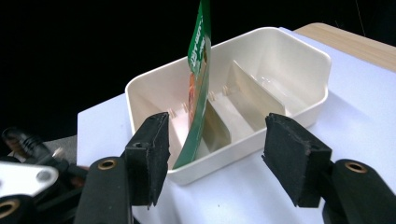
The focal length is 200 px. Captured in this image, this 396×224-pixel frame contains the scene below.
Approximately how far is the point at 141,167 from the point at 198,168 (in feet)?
0.544

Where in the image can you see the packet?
[199,70]

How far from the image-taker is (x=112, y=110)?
39.7 cm

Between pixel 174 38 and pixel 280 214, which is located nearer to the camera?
pixel 280 214

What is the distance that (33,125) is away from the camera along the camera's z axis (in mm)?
1038

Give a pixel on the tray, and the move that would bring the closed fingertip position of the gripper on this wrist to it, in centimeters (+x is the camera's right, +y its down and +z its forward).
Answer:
(300, 47), offset (12.5, -9.2, 15.0)

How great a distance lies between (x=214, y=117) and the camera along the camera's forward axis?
10.22 inches

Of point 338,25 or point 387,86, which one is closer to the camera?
point 387,86

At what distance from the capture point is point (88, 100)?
39.99 inches

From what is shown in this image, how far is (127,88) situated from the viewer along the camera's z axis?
27.3 centimetres

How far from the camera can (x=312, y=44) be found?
41.1 cm

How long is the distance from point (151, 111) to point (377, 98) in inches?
12.80

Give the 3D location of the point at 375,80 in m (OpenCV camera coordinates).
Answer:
(0.271, -0.049, 0.307)

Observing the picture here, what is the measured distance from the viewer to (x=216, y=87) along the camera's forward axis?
34.4 cm

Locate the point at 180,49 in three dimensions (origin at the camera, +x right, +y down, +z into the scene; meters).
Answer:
(-0.078, -0.297, 0.957)

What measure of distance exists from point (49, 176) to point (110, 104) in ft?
1.022

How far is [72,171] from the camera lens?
17.3 centimetres

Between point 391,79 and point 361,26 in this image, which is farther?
point 361,26
